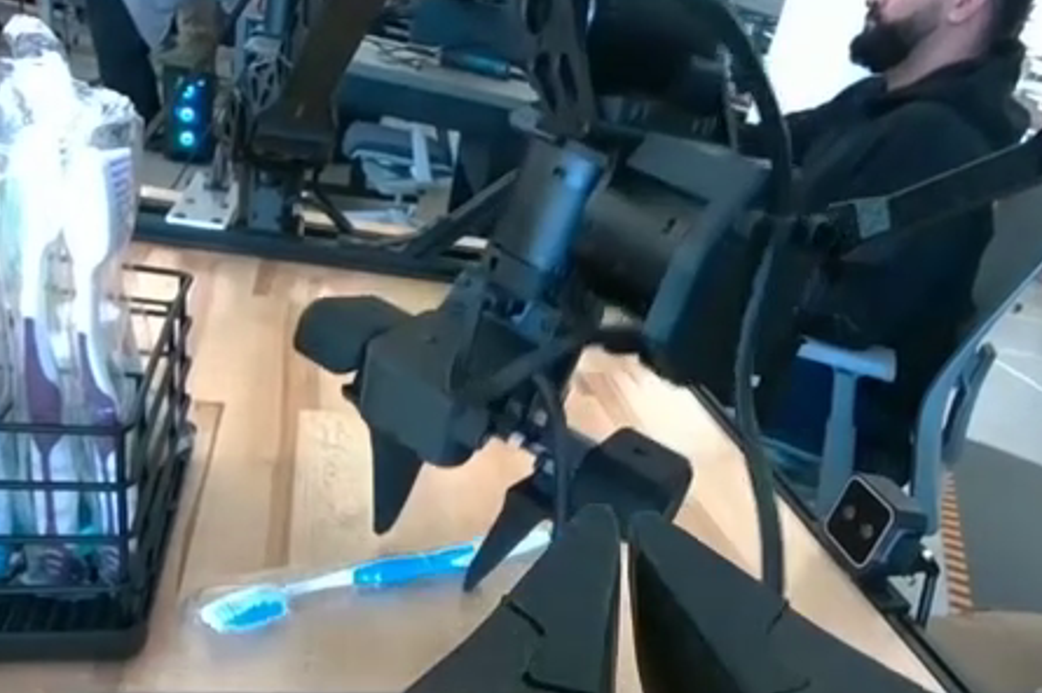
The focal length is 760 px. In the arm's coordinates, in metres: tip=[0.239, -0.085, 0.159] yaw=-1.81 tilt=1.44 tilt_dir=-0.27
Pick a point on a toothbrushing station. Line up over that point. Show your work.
Toothbrushing station: at (22, 457)
Spot straight below the gripper: below the image
Error right in the image ≈ -0.166 m
Error up in the image ≈ 0.123 m
Image right, in the arm's axes = (cos(yaw), sin(yaw)) = (cos(-1.81), sin(-1.81)) = (-0.237, -0.972)
Image up, in the arm's axes = (-sin(yaw), cos(yaw)) = (0.972, -0.237)
Move = error right × image right + error up × image up = -0.166 × (-0.237, -0.972) + 0.123 × (0.972, -0.237) = (0.159, 0.132) m
Goal = tip + move = (0.239, -0.085) + (0.159, 0.132) = (0.398, 0.047) m
Length of the move = √(0.159² + 0.132²) = 0.207 m
Lined up to begin with (within 0.02 m)? 0.207 ≥ 0.02, so no
